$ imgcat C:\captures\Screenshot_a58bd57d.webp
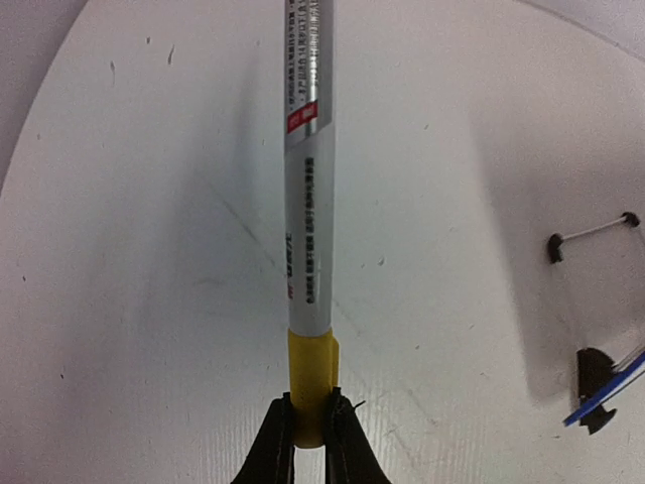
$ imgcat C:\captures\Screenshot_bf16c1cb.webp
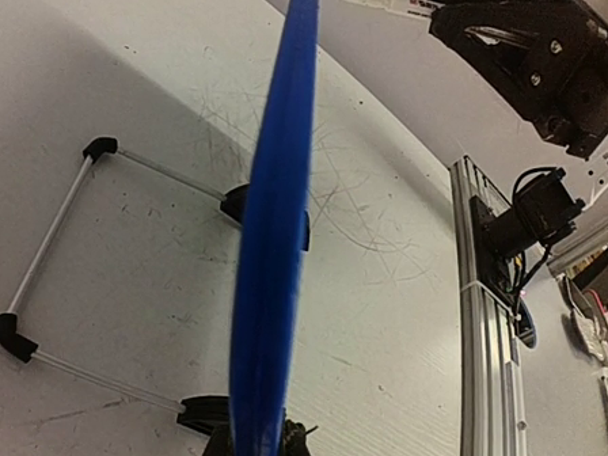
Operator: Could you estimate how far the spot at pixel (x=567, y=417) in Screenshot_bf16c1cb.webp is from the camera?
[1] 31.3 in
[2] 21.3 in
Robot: 2
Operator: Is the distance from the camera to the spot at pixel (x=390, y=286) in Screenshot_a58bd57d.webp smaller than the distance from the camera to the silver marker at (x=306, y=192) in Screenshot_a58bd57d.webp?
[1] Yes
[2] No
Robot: 2
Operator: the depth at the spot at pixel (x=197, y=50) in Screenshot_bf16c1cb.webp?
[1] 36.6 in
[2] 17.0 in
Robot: 2
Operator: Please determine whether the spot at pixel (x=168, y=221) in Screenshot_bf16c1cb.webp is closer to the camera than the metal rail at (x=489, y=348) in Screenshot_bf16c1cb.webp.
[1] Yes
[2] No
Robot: 1
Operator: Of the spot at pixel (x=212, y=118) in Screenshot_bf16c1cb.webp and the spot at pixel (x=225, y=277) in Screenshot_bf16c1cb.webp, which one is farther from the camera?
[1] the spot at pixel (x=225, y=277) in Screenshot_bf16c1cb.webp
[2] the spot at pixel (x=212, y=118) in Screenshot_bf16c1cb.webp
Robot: 2
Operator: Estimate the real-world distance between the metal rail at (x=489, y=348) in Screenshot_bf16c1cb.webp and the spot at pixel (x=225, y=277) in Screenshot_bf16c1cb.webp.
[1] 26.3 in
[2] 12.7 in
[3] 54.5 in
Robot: 2
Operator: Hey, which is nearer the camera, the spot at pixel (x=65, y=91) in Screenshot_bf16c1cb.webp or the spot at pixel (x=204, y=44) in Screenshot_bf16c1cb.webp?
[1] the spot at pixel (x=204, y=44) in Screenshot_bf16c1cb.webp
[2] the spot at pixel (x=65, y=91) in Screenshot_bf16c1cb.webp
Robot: 2
